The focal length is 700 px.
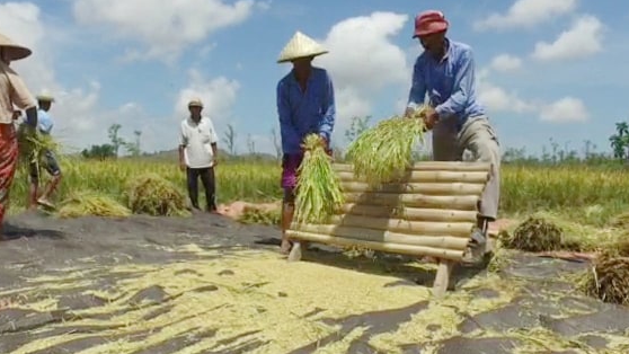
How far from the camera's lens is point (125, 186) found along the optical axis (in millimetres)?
8457

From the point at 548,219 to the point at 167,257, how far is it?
297 centimetres

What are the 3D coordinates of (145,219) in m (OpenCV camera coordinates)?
(-1.74, 0.44, 7.19)

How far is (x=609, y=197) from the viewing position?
10135 mm

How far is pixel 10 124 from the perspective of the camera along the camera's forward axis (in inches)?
205

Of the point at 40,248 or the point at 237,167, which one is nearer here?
the point at 40,248

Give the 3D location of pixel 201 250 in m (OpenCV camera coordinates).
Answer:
(-0.84, 0.54, 5.13)

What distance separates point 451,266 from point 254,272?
1.09m

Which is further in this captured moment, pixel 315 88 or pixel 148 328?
pixel 315 88

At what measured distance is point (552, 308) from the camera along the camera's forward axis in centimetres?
333

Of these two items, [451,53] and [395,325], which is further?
[451,53]

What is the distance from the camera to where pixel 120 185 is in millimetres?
9566

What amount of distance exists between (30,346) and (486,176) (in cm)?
242

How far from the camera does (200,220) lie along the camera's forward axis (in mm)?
7537

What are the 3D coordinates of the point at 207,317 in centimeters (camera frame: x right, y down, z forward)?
(-47, 62, 306)

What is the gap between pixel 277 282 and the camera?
3.70 m

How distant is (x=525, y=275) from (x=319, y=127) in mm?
1728

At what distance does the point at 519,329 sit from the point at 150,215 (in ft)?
17.7

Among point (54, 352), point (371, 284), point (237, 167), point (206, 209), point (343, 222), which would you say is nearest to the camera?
point (54, 352)

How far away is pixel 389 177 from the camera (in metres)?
4.18

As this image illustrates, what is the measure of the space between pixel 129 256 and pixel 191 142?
3.76m

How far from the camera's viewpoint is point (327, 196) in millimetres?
4338

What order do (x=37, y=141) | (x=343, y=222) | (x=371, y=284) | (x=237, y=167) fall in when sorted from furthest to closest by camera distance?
(x=237, y=167)
(x=37, y=141)
(x=343, y=222)
(x=371, y=284)
